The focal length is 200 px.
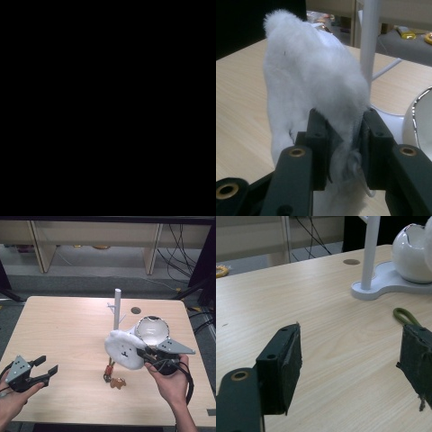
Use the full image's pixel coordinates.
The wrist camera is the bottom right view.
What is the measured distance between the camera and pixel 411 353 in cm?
9.0

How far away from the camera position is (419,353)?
0.082 m

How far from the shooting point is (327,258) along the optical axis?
57.4cm

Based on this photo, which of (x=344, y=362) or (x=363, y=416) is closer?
(x=363, y=416)

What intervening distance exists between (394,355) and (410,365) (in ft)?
0.577

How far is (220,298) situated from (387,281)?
0.341 meters

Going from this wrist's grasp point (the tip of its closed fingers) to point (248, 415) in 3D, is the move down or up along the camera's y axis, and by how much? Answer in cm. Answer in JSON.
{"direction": "down", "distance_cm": 1.7}

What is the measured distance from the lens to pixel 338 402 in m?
0.206

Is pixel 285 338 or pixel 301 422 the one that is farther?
pixel 301 422

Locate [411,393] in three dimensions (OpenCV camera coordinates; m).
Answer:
(0.098, 0.078, 0.211)

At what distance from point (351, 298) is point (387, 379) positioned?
0.195 meters

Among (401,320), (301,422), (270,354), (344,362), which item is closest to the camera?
(270,354)

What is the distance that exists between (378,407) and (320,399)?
2.41 inches

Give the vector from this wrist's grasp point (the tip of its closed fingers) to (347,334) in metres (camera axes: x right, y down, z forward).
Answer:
(0.020, 0.008, 0.184)

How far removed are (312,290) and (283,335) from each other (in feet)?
1.095

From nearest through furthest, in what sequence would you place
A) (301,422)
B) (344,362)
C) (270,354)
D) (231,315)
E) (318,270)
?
1. (270,354)
2. (301,422)
3. (344,362)
4. (231,315)
5. (318,270)

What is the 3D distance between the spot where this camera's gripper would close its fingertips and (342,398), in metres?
0.122

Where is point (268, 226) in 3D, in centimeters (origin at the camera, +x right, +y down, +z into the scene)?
(-38.4, -68.2, 138.3)

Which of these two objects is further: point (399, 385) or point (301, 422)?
point (399, 385)

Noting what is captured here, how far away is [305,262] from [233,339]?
0.333 m

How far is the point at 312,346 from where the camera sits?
0.278 meters

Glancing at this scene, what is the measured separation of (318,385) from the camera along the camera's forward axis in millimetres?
224

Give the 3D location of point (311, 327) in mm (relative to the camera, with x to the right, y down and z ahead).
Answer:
(-19, 6, 311)

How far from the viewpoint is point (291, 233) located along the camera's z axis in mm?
1526

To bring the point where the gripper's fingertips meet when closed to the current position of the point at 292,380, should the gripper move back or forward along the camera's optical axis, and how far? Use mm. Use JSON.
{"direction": "back", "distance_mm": 27}

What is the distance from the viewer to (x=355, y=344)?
0.277 m

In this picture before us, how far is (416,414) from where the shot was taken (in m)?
0.192
